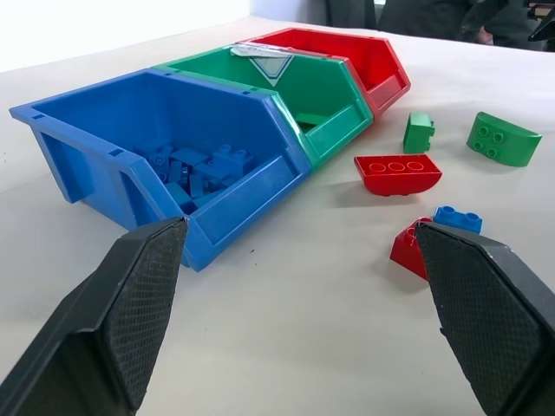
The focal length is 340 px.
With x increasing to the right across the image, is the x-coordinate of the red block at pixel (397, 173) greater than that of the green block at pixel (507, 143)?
no
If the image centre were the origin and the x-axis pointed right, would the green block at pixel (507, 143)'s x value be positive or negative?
positive
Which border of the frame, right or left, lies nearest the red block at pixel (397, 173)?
right
